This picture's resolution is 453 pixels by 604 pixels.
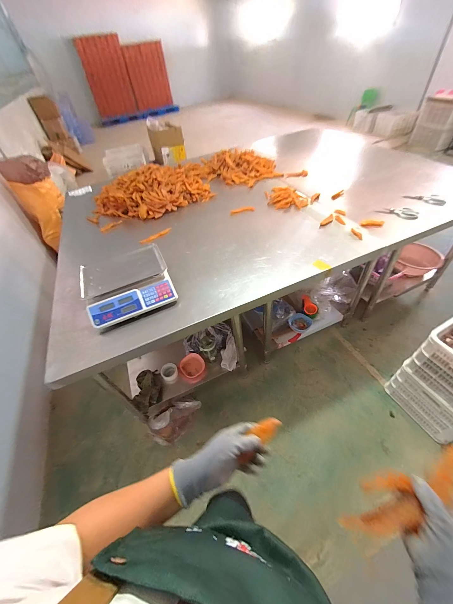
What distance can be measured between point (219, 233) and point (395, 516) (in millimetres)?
1205

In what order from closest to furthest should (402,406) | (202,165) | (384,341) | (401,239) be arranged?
1. (401,239)
2. (402,406)
3. (384,341)
4. (202,165)

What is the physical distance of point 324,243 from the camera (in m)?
1.146

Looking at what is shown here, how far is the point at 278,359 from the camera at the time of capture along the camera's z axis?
159.7 centimetres

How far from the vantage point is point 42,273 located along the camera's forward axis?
2.099 metres

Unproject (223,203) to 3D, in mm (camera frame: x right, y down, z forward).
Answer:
(-19, -619, 1504)

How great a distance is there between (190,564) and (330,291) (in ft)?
5.306

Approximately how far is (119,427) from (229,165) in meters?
1.885

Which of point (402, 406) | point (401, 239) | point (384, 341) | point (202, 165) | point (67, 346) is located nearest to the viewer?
point (67, 346)

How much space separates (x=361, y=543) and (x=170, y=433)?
3.186ft

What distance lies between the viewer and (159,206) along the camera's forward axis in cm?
143.6

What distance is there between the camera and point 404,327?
5.255 ft

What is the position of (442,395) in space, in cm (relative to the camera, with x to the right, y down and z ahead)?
(98.1, 42.7, 109.0)

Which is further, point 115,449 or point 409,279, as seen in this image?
point 409,279

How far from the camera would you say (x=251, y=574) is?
23.5 centimetres

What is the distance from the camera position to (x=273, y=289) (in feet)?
3.178

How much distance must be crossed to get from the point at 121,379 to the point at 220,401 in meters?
0.763

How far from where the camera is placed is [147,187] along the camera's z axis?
1480 mm

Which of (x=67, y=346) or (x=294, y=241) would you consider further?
(x=294, y=241)

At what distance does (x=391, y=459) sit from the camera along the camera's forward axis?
1173 mm

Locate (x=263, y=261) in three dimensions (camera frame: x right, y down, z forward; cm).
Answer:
(16.8, -18.7, 110.1)

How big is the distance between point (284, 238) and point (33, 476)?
195.4 cm

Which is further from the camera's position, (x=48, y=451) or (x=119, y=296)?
(x=48, y=451)
